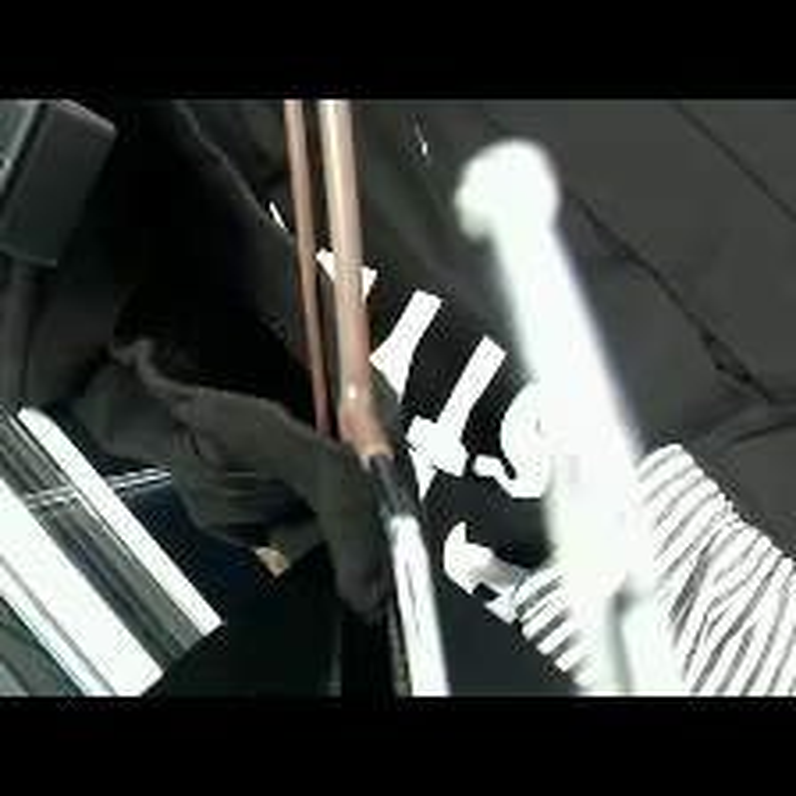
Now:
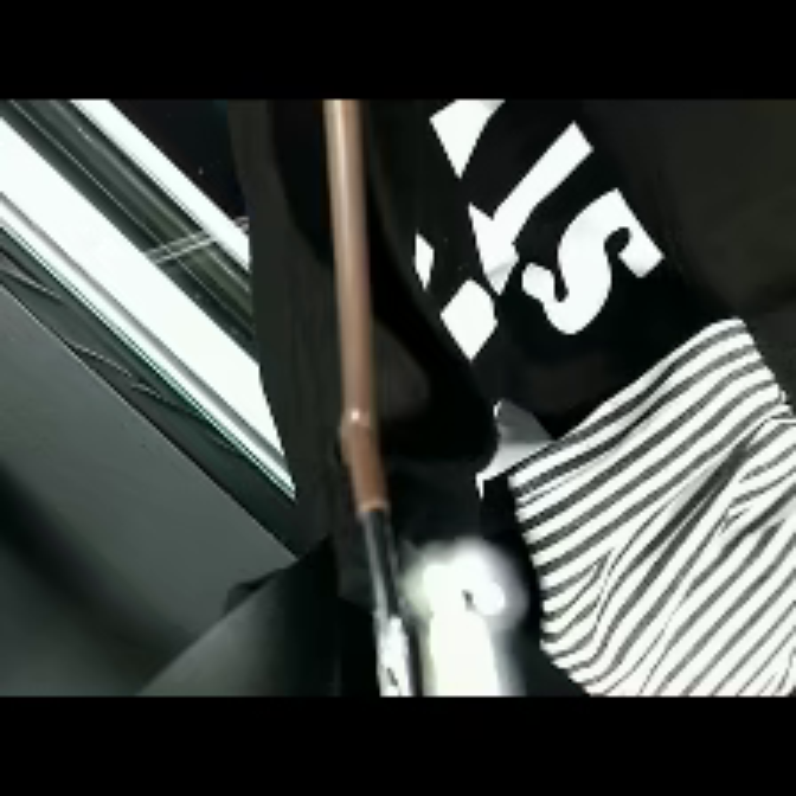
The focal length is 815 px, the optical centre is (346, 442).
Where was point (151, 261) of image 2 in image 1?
[24, 499]
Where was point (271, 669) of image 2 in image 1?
on the gripper
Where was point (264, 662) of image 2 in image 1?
on the gripper
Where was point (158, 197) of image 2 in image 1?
[40, 447]
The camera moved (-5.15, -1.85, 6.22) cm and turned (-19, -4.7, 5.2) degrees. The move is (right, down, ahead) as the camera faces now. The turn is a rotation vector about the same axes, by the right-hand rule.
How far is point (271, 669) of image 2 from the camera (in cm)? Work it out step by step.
In image 1: it moves with the camera, so can't triangulate
Depth by eye ~ 12.9 cm
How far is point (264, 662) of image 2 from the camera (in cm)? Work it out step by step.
In image 1: it moves with the camera, so can't triangulate
Depth by eye ~ 13.0 cm
